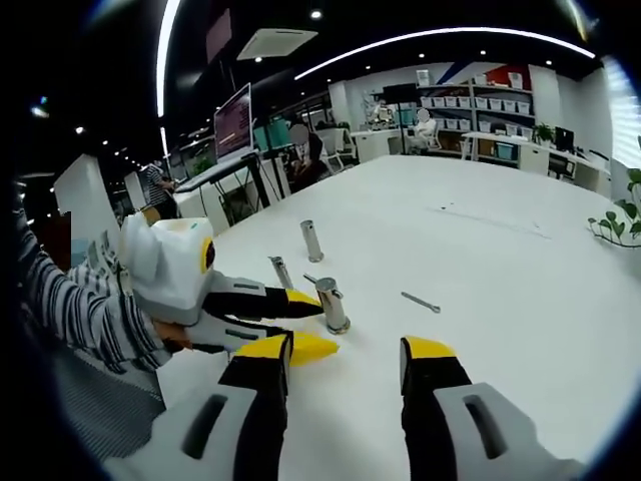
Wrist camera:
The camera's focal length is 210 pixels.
Which is nearer to the camera, would you say: pixel x=265, y=138 or pixel x=174, y=134? Answer: pixel x=265, y=138
Would you say pixel x=337, y=105 sits under 2 m away from the camera? (yes/no) Answer: no
Where along the depth axis is pixel x=454, y=182, counting from the camera, in meters? Leave out the unit. Answer: 0.54
Which lies at a shorter distance from the camera: pixel x=249, y=195 or pixel x=191, y=257? Answer: pixel x=191, y=257
Kindly provide the distance between pixel x=191, y=257 and pixel x=174, y=134. Use meters. Leave out the unit. Answer: 5.77
What's the distance to pixel x=356, y=93 from the camera position, in meters? Leave out the unit. Answer: 5.03
